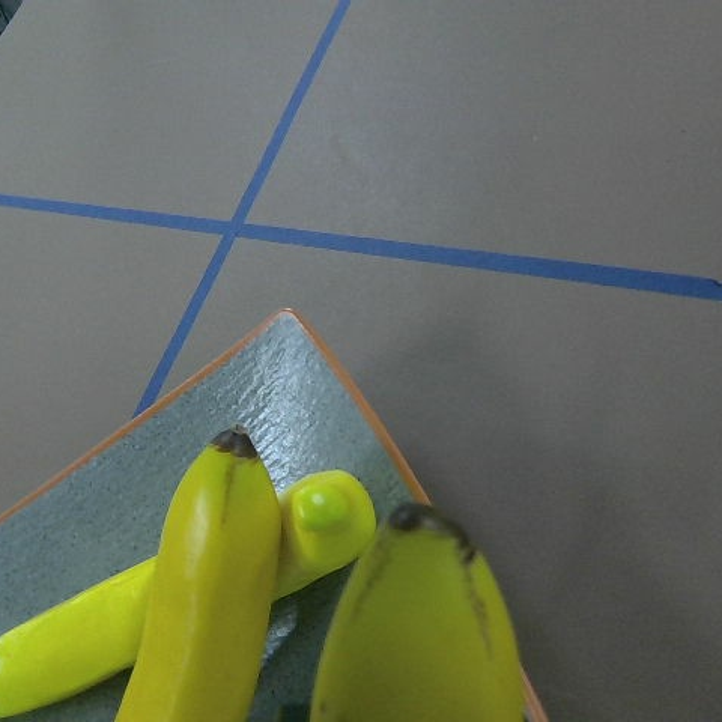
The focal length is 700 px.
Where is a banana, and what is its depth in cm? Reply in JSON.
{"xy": [418, 646], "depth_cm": 12.6}
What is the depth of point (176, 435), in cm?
31.2
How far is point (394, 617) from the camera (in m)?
0.129
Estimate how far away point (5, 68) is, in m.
0.657
